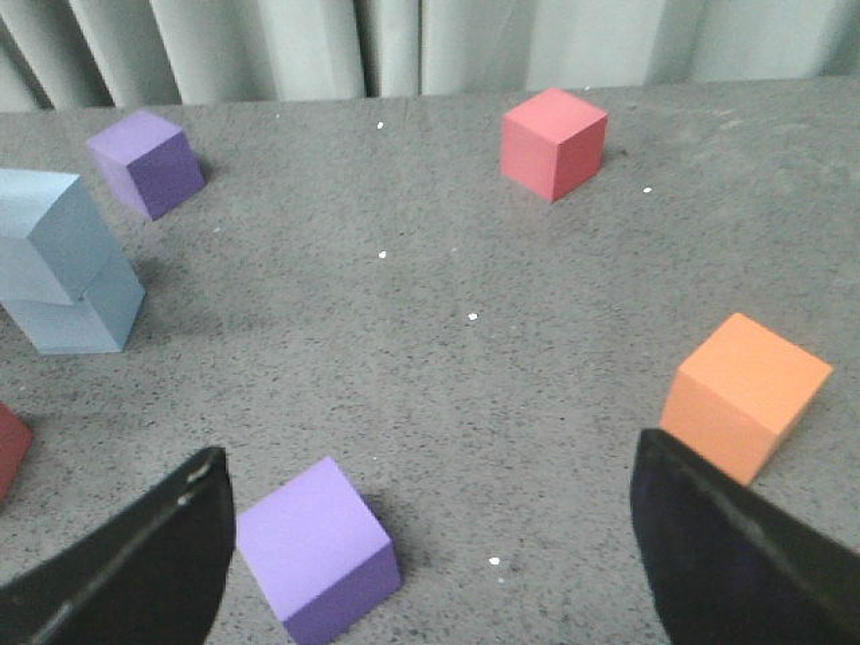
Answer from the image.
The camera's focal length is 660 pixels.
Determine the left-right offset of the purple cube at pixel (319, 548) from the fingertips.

left 5.5 centimeters

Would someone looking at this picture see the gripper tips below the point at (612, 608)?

no

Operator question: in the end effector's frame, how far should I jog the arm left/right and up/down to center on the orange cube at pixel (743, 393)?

right 16.6 centimeters / down 9.8 centimeters

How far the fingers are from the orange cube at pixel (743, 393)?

around 29.5 centimeters

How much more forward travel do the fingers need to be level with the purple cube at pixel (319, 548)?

around 15.9 centimeters

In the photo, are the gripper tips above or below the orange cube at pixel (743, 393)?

below

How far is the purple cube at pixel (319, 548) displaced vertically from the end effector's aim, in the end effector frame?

down 14.9 centimeters

